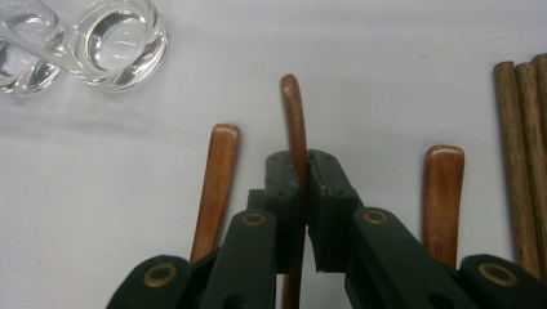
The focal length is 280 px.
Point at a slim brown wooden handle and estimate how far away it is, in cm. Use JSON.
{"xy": [222, 144], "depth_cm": 14.8}
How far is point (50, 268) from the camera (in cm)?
15.9
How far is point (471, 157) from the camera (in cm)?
13.0
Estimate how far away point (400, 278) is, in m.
0.050
